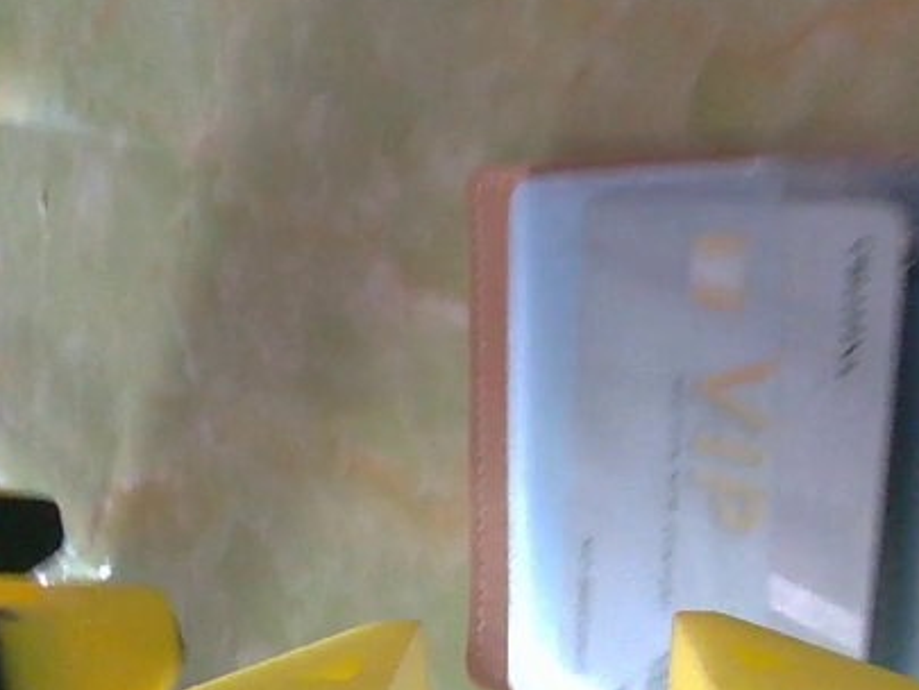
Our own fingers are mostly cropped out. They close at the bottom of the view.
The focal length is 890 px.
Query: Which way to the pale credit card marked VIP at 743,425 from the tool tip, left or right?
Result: right
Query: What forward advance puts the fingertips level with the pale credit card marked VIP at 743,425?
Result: ~45 mm
